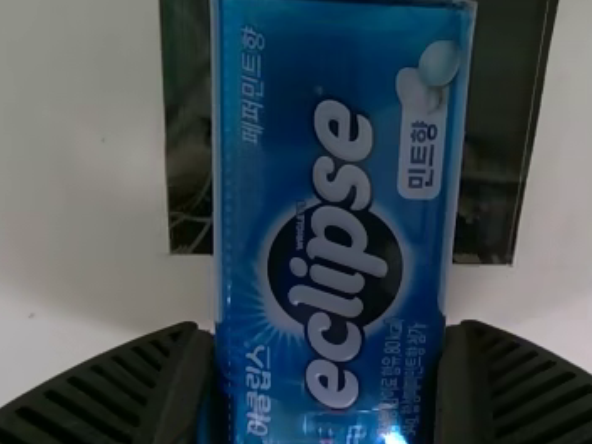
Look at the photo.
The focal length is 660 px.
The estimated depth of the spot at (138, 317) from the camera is 14.0 cm.
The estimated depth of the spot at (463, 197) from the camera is 13.0 cm.
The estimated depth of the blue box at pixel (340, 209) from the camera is 10.2 cm.
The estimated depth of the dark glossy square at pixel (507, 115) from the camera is 12.4 cm.
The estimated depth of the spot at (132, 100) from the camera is 12.5 cm.
